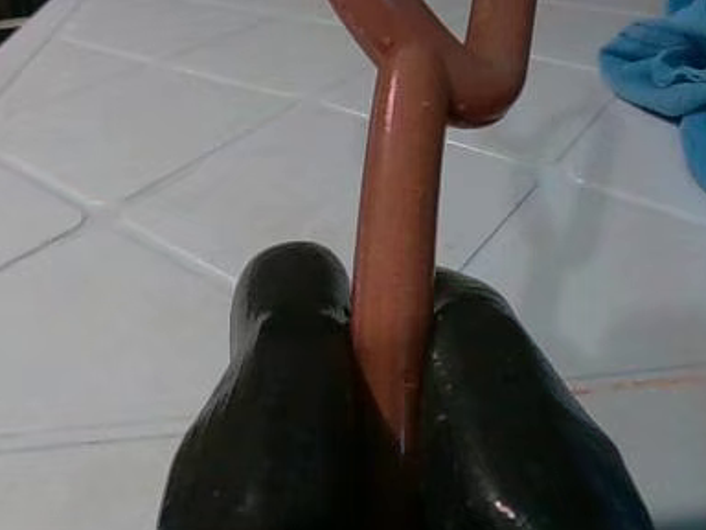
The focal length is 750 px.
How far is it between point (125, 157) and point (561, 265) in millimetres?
176

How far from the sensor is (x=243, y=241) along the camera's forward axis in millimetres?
234

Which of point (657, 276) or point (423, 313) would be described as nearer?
point (423, 313)

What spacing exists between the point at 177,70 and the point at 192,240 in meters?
0.181

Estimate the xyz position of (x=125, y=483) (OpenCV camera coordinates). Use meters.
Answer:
(-0.046, 0.044, 0.150)

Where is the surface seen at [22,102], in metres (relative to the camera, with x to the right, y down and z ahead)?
(-0.163, -0.081, 0.359)

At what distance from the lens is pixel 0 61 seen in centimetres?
42.4

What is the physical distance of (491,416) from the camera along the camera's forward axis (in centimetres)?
6.4

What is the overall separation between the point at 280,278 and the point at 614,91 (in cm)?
28.0

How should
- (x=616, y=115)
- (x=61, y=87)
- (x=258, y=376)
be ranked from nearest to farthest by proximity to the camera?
(x=258, y=376) < (x=616, y=115) < (x=61, y=87)

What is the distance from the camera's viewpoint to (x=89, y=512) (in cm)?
14.3

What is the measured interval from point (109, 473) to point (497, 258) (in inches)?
4.78

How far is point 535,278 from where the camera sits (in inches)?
8.16

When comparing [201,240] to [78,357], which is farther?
[201,240]

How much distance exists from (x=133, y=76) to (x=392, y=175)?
1.097ft

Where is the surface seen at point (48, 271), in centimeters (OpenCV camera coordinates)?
(-9.2, 0.2, 22.2)

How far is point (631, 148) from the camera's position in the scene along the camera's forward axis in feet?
0.903

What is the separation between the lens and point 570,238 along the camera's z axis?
22.3 centimetres

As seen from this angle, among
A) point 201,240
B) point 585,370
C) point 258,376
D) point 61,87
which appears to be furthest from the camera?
point 61,87

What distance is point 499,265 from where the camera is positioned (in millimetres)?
214

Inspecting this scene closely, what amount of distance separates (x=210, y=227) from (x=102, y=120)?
123mm

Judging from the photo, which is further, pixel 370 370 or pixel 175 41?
pixel 175 41

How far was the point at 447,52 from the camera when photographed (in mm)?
88
